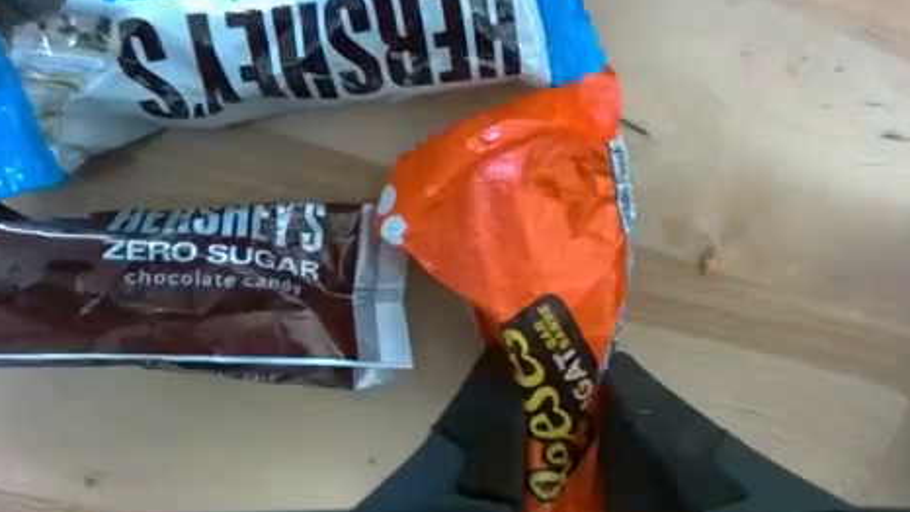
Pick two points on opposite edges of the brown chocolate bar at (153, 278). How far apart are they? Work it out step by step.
Real size ~ 2.2 cm
Edge pixels: (149, 367), (157, 210)
Apparent size = sqrt((157 - 149)**2 + (367 - 210)**2) = 157 px
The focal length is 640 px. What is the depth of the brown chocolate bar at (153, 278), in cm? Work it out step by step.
Distance from the camera = focal length * real size / apparent size = 640 * 2.2 / 157 = 9.0 cm
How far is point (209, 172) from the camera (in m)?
0.096
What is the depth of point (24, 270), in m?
0.083
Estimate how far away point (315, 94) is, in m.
0.086
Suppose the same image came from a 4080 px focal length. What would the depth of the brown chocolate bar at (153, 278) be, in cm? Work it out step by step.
Distance from the camera = focal length * real size / apparent size = 4080 * 2.2 / 157 = 57.2 cm
